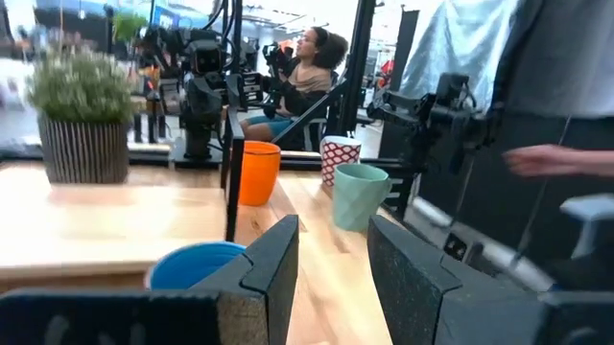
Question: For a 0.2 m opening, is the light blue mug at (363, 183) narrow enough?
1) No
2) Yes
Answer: 2)

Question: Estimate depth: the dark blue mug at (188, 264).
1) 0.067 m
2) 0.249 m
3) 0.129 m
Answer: 2)

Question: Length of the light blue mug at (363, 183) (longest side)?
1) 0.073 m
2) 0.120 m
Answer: 2)

